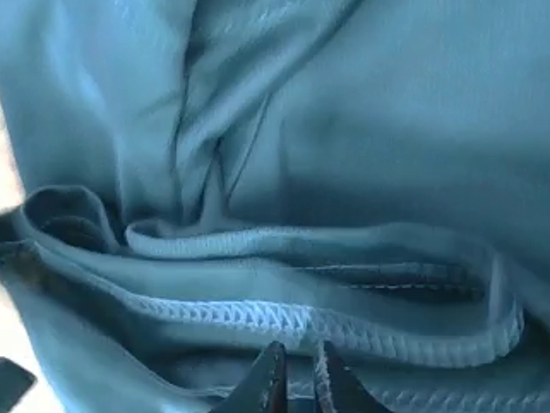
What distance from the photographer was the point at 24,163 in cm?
21.5

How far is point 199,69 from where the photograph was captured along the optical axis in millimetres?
151

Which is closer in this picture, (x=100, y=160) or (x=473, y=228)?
(x=473, y=228)

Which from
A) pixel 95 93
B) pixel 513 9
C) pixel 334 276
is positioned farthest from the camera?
pixel 95 93

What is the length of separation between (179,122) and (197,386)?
0.220 feet

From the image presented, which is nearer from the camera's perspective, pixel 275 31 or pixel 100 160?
pixel 275 31

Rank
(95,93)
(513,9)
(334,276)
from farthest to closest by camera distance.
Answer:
(95,93) > (334,276) > (513,9)

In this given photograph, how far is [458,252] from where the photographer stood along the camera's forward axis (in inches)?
5.48

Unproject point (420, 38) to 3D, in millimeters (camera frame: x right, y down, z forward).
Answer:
(30, -34, 138)

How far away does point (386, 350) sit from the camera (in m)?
0.139

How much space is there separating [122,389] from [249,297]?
5.6 centimetres

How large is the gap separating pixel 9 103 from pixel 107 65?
0.067m

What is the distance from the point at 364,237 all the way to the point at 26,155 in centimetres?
11.9

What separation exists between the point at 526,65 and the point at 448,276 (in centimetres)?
4.6

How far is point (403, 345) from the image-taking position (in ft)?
0.448

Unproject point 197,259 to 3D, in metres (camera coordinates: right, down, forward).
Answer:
(-0.019, 0.013, 0.164)

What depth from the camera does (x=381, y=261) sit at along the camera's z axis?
148mm

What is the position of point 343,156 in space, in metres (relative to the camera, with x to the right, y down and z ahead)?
(0.016, -0.011, 0.155)

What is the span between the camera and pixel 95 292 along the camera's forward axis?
0.179 metres

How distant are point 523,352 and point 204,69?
9.3cm

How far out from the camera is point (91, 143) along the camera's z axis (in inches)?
7.45

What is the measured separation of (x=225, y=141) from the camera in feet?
0.544
